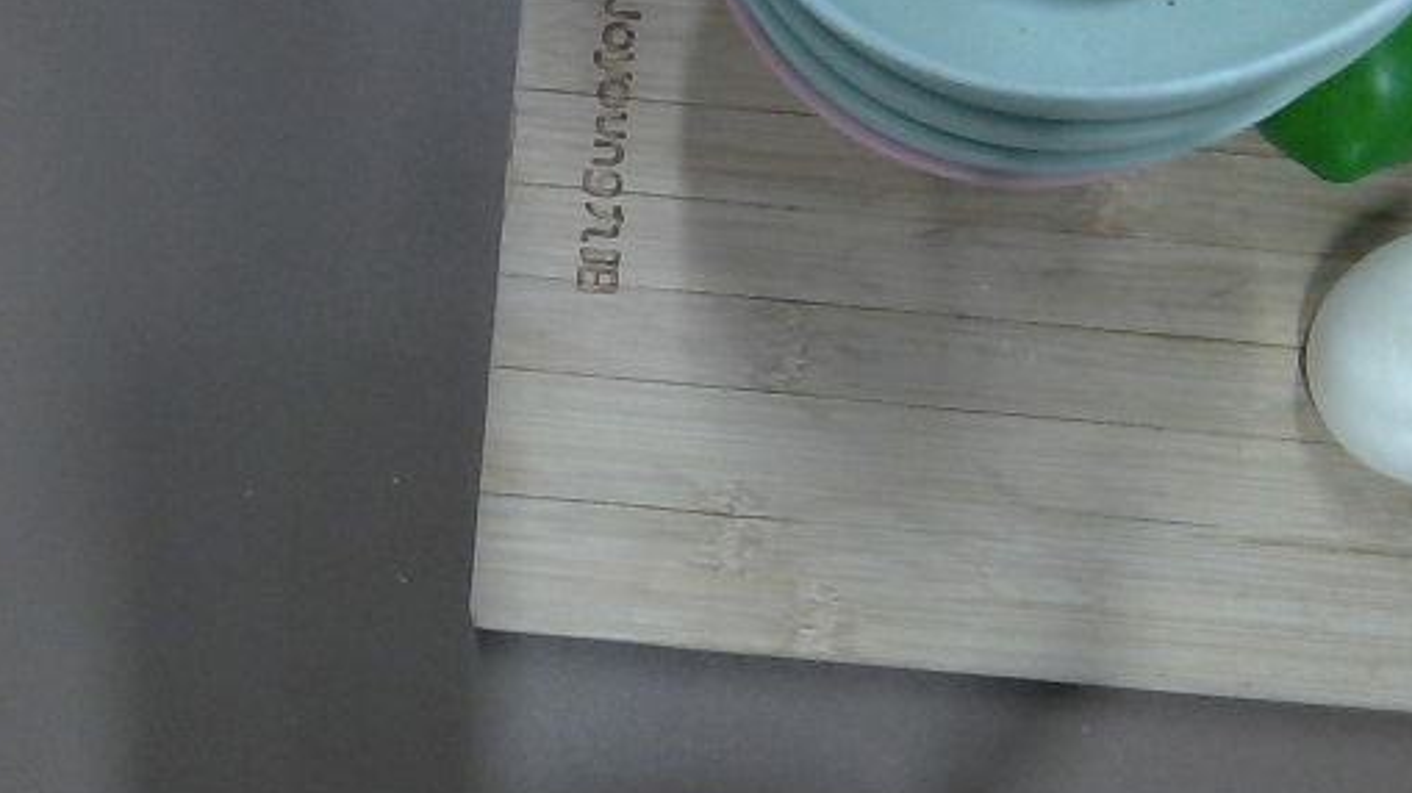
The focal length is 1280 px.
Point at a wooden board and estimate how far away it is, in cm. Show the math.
Position in the image: (880, 411)
Edges: (512, 167), (1374, 244)
Span in the image = √((1374 − 512)² + (244 − 167)²) = 865 px
Real span ≈ 21.1 cm
Depth = focal length × real span / span in the image = 1280 × 21.1 / 865 = 31.2 cm
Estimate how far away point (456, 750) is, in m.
0.33
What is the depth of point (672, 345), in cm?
31.3
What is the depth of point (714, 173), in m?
0.31
